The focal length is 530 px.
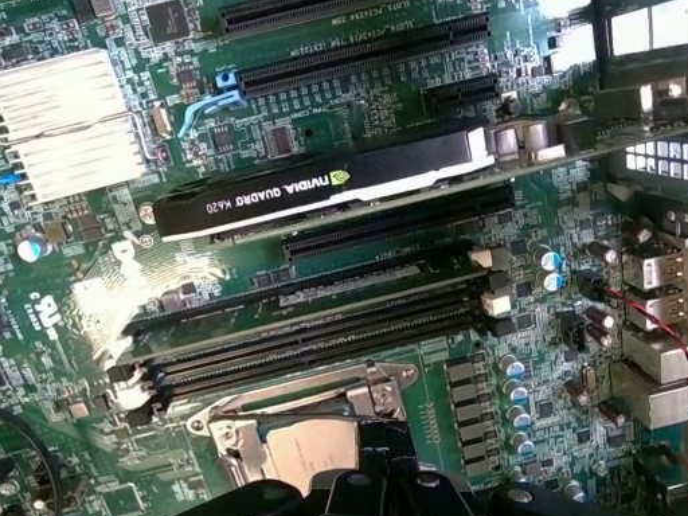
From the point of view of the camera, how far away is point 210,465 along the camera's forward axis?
0.233m

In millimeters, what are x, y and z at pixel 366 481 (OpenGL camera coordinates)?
(5, -45, -105)

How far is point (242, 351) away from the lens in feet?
0.701

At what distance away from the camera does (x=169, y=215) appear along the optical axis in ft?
0.443

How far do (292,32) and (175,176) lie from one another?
6.7 centimetres

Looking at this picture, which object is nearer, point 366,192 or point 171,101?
point 366,192

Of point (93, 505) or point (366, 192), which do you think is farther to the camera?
point (93, 505)

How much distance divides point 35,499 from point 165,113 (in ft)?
0.558

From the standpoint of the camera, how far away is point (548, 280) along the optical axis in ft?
0.702

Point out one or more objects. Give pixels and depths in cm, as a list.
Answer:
- heatsink (65, 121): 18.1 cm
- socket (296, 445): 22.5 cm
- graphics card (317, 187): 13.4 cm

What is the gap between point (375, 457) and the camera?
0.419 ft

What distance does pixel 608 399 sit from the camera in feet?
0.793

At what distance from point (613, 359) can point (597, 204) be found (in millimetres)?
73

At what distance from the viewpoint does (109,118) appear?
0.183m

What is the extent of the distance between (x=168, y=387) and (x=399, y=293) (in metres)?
0.107

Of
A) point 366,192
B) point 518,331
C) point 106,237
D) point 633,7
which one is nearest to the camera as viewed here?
point 366,192

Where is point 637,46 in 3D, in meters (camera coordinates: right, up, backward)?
(0.101, 0.072, -0.183)

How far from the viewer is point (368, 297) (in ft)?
0.606
